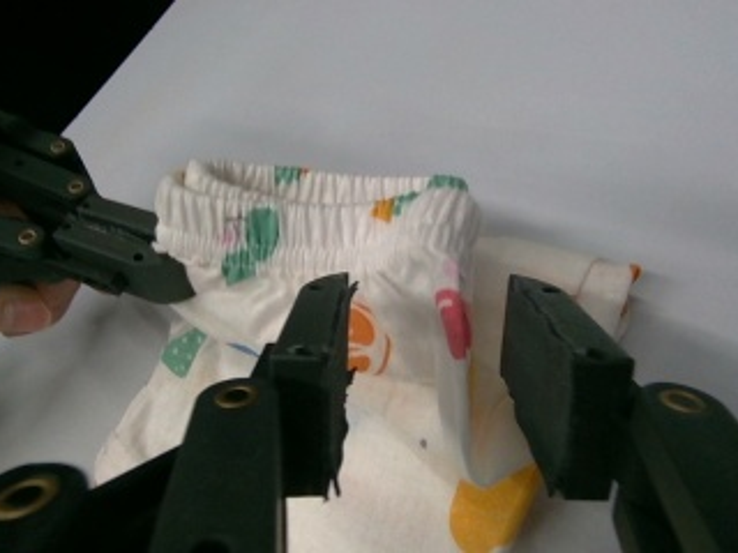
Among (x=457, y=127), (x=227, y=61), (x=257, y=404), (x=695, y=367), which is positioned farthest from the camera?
(x=227, y=61)

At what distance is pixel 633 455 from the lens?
2.51 inches

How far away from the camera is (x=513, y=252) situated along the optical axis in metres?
0.136

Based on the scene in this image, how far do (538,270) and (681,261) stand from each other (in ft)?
0.129

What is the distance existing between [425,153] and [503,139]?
0.108 feet

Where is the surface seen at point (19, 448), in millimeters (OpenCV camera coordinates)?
(-180, 89, 260)

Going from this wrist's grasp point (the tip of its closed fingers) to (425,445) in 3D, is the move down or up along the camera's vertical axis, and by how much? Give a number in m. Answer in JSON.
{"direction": "down", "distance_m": 0.038}

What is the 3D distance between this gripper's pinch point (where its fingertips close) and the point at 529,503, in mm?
53

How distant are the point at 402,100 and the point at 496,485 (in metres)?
0.176

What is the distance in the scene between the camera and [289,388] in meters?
0.069

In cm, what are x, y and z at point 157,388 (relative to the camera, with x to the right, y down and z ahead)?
(-8.8, 4.7, 21.0)

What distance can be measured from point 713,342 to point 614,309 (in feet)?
0.075

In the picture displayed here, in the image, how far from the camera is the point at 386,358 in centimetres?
11.3

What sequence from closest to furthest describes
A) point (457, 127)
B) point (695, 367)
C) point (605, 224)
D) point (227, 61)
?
point (695, 367) < point (605, 224) < point (457, 127) < point (227, 61)

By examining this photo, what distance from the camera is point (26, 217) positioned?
185 mm

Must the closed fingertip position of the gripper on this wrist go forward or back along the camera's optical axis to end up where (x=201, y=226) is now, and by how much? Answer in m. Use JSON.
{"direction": "forward", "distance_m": 0.037}

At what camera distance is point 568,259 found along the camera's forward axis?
130 mm

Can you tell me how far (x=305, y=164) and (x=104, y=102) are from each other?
364mm

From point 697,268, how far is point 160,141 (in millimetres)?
355

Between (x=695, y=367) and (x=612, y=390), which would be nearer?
(x=612, y=390)

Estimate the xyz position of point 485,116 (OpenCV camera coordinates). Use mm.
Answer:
(46, -63, 195)

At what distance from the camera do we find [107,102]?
49.7 centimetres

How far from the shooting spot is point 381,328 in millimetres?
110

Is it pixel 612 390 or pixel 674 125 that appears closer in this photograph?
pixel 612 390

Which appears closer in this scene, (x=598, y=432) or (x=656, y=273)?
(x=598, y=432)

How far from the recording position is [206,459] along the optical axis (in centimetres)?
5.5

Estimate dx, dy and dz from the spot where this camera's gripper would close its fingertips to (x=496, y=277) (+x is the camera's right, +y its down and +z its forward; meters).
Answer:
(0.022, -0.006, 0.017)
